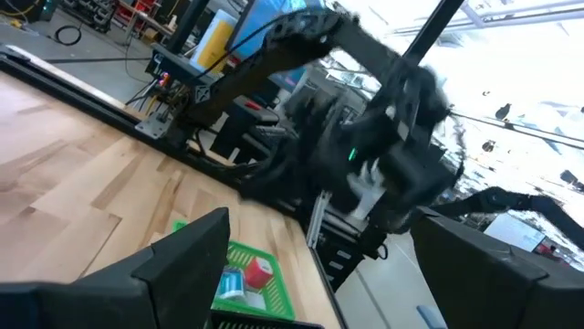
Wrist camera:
Q1. To get the tool pointing straight at the black basket near [220, 315], which way do I go and by how much? A rough figure will do.
A1. Left by 8 centimeters; down by 17 centimeters

Q2. Is the green tray near [272, 298] further left than the gripper is? Yes or no?
A2. Yes

Q3. For the tool to point directly at the green tray near [272, 298], does it move up or down in the camera picture?
A3. Down

